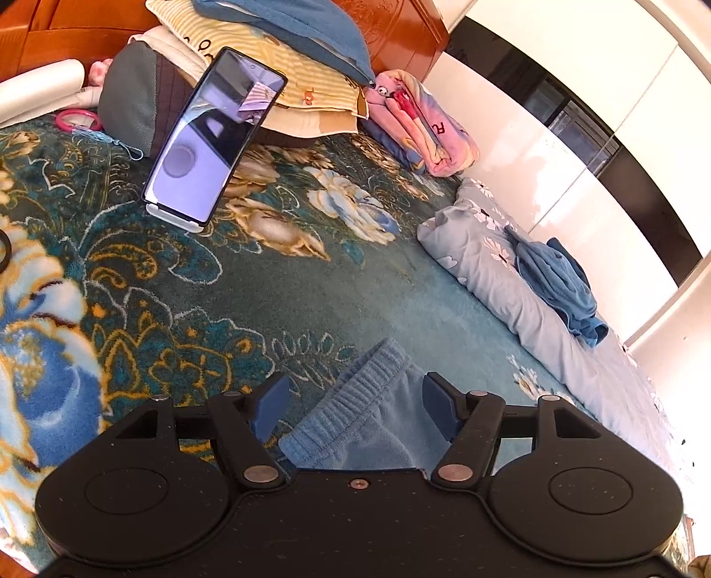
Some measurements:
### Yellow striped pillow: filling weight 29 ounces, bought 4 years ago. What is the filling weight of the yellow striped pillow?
29 ounces

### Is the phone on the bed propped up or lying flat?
Propped up

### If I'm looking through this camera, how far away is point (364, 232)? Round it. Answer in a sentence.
From the viewpoint of this photo, point (364, 232) is 51 cm away.

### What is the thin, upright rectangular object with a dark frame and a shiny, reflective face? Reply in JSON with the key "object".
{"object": "smartphone"}

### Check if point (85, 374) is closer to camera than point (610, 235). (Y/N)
Y

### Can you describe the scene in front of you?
I'm looking across a bed covered with a dark green and blue floral spread, with my two black gripper fingers at the bottom of the view around a piece of blue-grey fabric. Pillows and folded bedding are piled near a carved wooden headboard, and a phone stands in front of them. Along the far side there is a rolled grey floral quilt with blue cloth on it, beside glossy white cabinet doors with a dark band.

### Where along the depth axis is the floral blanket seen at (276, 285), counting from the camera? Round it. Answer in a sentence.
Relative to the camera, the floral blanket seen at (276, 285) sits at a depth of 31 cm.

